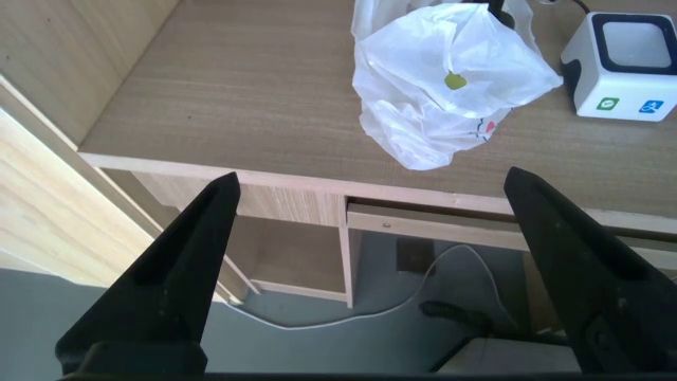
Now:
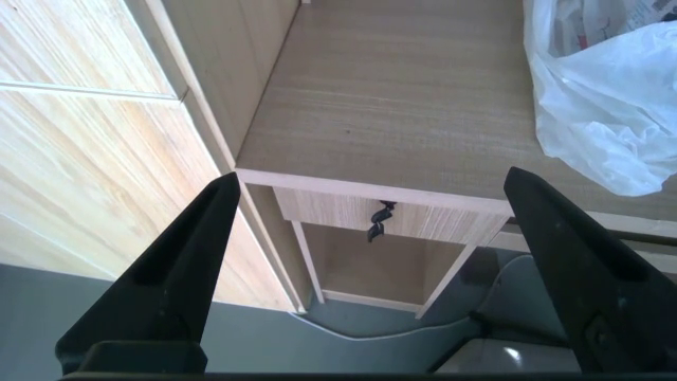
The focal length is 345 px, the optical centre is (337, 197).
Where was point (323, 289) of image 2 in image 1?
[251, 279]
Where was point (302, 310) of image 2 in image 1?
[235, 301]
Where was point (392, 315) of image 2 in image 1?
[325, 305]
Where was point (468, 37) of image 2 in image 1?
[331, 27]
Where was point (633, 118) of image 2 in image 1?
[416, 96]
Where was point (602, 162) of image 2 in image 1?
[390, 138]
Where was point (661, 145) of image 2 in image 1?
[438, 121]
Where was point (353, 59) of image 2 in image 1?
[216, 50]
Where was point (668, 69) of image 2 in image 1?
[437, 49]
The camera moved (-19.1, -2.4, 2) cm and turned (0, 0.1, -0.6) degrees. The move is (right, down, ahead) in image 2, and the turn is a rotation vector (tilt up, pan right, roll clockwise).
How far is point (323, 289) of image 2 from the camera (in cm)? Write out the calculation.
Match in image 1: (251, 279)
Lens distortion: small
With the camera's turn undone = (251, 279) rotated by (0, -0.1, 0.6) degrees = (250, 278)
Shift in x = 250 - 323 = -73 px
Pixels from centre = 250 - 337 = -87 px
Depth = (focal length * move right - pixels from centre * move ahead) / shift = (345 * (-19.1) - (-87) * 2) / (-73) = (-6589.5 - (-174)) / (-73) = -6415.5 / (-73) = 87.9 cm
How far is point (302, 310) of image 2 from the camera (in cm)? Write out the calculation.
Match in image 1: (235, 301)
Lens distortion: small
With the camera's turn undone = (235, 301) rotated by (0, -0.1, 0.6) degrees = (233, 300)
Shift in x = 233 - 302 = -69 px
Pixels from centre = 233 - 337 = -104 px
Depth = (focal length * move right - pixels from centre * move ahead) / shift = (345 * (-19.1) - (-104) * 2) / (-69) = (-6589.5 - (-208)) / (-69) = -6381.5 / (-69) = 92.5 cm
